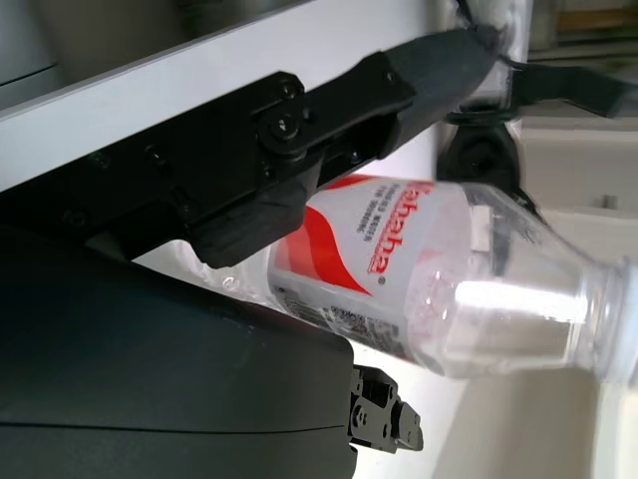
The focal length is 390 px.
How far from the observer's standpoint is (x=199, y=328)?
2.40 inches

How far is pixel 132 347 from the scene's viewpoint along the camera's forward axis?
54 millimetres

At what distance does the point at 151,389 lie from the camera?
5.5 cm

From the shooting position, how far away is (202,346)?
0.061 m
